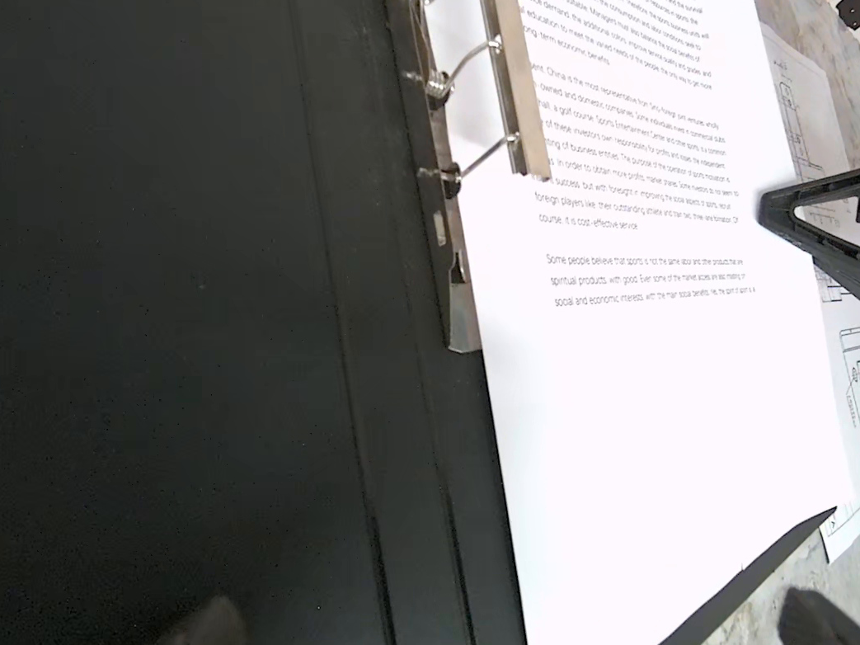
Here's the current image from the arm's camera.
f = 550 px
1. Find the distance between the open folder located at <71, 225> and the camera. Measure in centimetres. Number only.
9.1
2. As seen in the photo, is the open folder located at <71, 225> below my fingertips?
no
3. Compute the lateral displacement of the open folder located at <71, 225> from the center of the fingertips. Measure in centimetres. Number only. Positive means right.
-7.0
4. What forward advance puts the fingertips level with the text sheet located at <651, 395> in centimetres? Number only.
10.0
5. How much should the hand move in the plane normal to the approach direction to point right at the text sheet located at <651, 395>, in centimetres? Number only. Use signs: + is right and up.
[5.3, -2.4]
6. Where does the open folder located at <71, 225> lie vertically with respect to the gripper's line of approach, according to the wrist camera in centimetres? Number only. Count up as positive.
5.9
